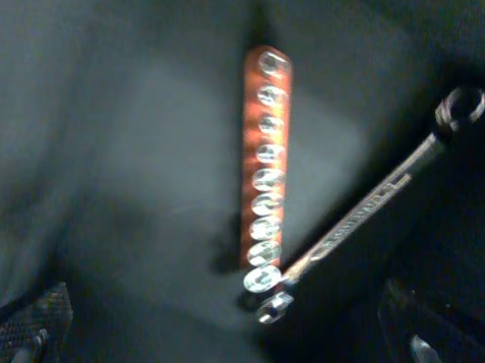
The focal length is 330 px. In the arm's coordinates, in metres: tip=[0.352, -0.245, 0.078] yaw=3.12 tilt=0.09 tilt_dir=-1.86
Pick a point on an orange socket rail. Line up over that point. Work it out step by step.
Orange socket rail: at (268, 67)
Going straight down, the gripper lands at: (222, 186)
Error right in the image ≈ 0.020 m
Error up in the image ≈ 0.060 m
Image right, in the arm's axes = (cos(yaw), sin(yaw)) = (cos(3.12), sin(3.12)) = (-1.000, 0.022)
Image up, in the arm's axes = (-sin(yaw), cos(yaw)) = (-0.022, -1.000)
Move = error right * image right + error up * image up = 0.020 * (-1.000, 0.022) + 0.060 * (-0.022, -1.000) = (-0.021, -0.060) m
New position = tip + move = (0.352, -0.245) + (-0.021, -0.060) = (0.331, -0.305) m
Length of the move = sqrt((-0.021)^2 + (-0.060)^2) = 0.064 m
Lined up to begin with (within 0.02 m)? 0.064 >= 0.02, so no
